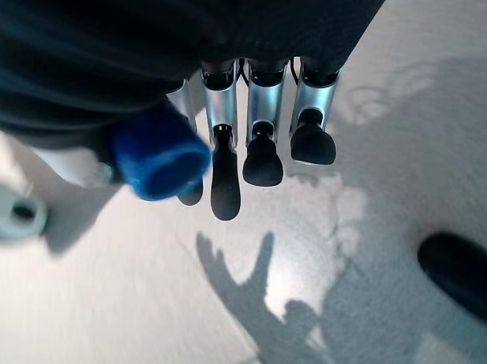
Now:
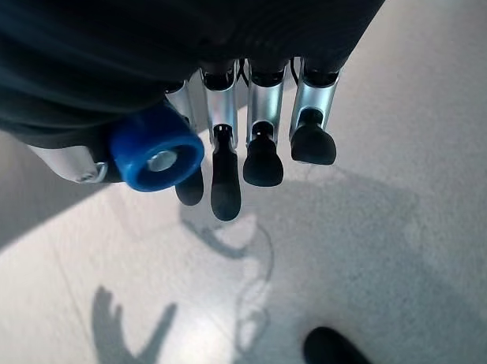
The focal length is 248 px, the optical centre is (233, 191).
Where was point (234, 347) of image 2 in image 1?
[338, 263]
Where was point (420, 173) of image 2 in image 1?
out of view
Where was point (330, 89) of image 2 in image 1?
on the gripper
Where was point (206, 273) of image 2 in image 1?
[295, 197]
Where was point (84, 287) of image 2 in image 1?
[183, 224]
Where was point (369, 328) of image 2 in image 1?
out of view
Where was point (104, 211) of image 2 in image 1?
hidden
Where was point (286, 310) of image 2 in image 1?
[390, 222]
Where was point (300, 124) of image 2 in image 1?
on the gripper
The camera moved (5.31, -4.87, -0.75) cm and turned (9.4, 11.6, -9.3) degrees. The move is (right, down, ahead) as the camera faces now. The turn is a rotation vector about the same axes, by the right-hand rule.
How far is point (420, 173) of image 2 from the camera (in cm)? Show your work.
In image 1: out of view, so can't triangulate
Estimated depth ~ 46.0 cm
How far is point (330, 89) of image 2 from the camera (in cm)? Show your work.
In image 1: it moves with the camera, so can't triangulate
Estimated depth ~ 11.5 cm
